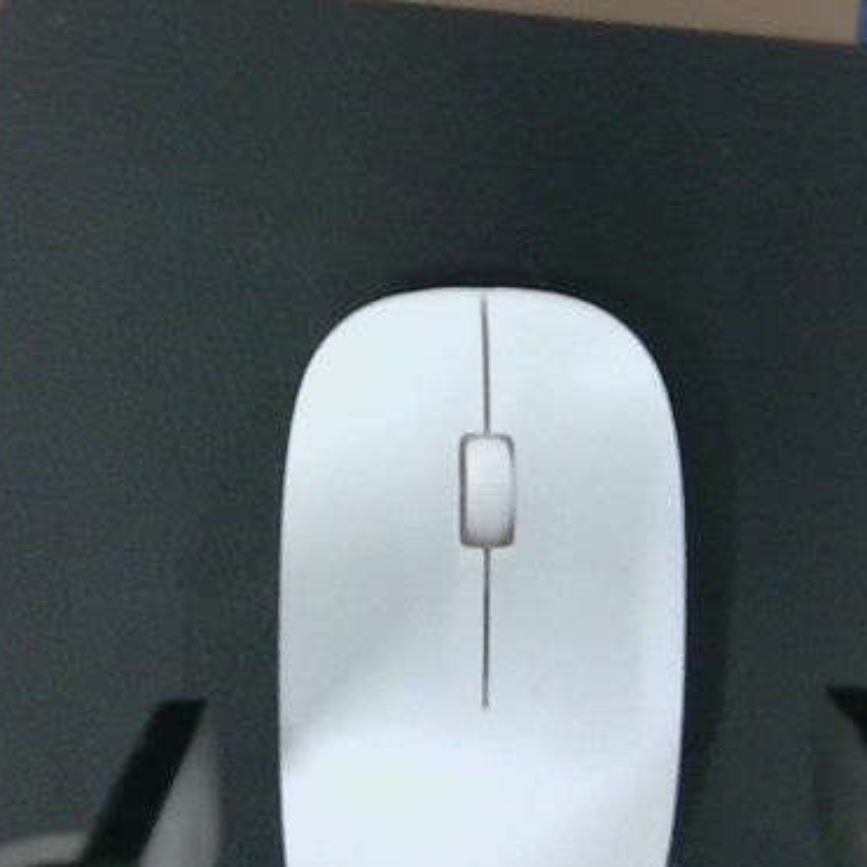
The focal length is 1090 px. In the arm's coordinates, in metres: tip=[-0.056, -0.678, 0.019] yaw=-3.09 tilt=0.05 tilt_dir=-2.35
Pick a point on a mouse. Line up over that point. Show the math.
Mouse: at (482, 571)
Going straight down, the gripper lands at: (507, 727)
Error right in the image ≈ -0.004 m
Error up in the image ≈ 0.025 m
Image right, in the arm's axes = (cos(yaw), sin(yaw)) = (cos(-3.09), sin(-3.09)) = (-0.999, -0.052)
Image up, in the arm's axes = (-sin(yaw), cos(yaw)) = (0.052, -0.999)
Move = error right × image right + error up × image up = -0.004 × (-0.999, -0.052) + 0.025 × (0.052, -0.999) = (0.005, -0.025) m
New position = tip + move = (-0.056, -0.678) + (0.005, -0.025) = (-0.051, -0.703) m
Length of the move = √(0.005² + (-0.025)²) = 0.025 m
Already lined up (within 0.02 m)? 0.025 ≥ 0.02, so no
